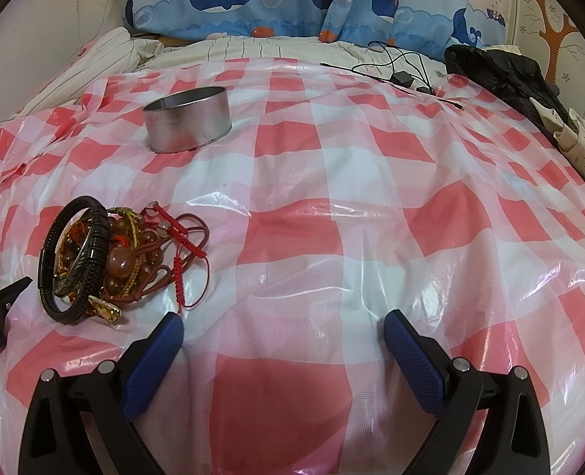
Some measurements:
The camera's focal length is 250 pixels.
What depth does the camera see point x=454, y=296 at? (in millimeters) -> 105mm.
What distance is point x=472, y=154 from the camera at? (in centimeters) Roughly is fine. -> 20cm.
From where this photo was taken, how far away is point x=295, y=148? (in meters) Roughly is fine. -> 0.20m.
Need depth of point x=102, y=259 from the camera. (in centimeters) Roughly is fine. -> 10cm.
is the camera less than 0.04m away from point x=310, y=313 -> No.
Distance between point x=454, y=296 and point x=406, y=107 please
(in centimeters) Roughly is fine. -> 29cm.
